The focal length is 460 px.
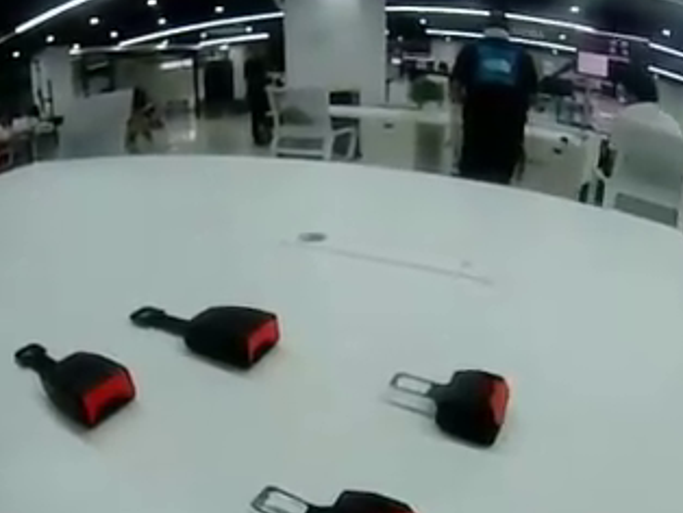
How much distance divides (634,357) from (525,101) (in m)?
2.534

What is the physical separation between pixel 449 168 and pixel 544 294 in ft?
8.507

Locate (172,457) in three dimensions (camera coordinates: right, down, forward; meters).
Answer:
(-0.109, 0.130, 0.266)

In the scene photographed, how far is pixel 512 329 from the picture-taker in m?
0.451

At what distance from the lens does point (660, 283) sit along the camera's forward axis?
2.040 feet

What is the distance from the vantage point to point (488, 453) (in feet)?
0.933

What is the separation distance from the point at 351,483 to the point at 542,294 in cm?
38.8

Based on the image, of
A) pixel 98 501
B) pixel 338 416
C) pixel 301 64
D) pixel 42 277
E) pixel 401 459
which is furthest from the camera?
pixel 301 64

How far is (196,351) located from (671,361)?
49.4cm

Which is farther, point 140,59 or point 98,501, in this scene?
point 140,59

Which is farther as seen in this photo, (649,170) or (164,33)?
(164,33)

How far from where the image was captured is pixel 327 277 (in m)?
0.553

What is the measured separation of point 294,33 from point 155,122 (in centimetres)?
192.6

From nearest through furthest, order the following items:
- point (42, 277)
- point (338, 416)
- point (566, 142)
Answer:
1. point (338, 416)
2. point (42, 277)
3. point (566, 142)

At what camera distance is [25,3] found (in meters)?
4.167

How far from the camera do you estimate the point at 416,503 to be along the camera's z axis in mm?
243

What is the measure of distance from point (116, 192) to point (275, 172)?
41.0 centimetres

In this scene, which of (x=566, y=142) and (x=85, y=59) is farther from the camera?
(x=85, y=59)

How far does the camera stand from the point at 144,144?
4.692m

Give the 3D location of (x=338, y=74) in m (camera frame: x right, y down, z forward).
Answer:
(0.017, -2.089, 4.999)

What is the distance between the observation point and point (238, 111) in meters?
5.247

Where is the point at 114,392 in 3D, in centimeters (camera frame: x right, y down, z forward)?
(-16.4, 9.5, 29.3)

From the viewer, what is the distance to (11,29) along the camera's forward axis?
443.5 centimetres
